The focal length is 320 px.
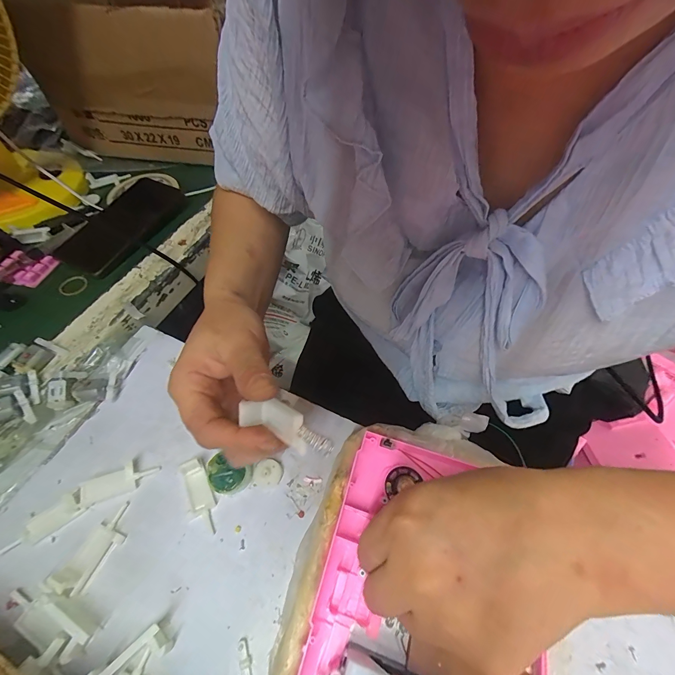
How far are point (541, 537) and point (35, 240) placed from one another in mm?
602

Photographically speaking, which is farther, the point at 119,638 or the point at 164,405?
the point at 164,405

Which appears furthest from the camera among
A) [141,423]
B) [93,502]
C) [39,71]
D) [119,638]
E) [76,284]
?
[39,71]

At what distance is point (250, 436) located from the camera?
178 mm

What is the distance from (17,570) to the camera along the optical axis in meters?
0.24

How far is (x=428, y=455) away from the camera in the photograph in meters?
0.24

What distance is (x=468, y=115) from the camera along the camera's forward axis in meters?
0.16

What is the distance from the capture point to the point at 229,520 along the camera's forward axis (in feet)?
0.84

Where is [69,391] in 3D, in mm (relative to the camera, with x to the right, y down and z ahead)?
(-247, 49, 299)

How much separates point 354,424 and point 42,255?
0.43 metres

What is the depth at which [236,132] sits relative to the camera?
0.937 ft

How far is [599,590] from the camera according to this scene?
0.13 meters

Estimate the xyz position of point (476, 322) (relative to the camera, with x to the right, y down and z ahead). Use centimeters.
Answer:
(10.2, -1.1, 23.8)

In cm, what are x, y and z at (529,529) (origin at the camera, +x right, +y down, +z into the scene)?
(8.5, 8.5, 14.4)

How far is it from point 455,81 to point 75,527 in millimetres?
389

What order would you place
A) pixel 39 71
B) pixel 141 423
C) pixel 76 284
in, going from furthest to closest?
1. pixel 39 71
2. pixel 76 284
3. pixel 141 423

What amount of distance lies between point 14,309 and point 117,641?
14.03 inches

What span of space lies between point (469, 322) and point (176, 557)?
28.1cm

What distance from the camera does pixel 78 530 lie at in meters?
0.25

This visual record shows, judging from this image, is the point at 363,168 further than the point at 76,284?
No

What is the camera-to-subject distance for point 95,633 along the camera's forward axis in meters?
0.22

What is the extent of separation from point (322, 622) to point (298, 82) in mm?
331

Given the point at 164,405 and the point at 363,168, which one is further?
the point at 164,405
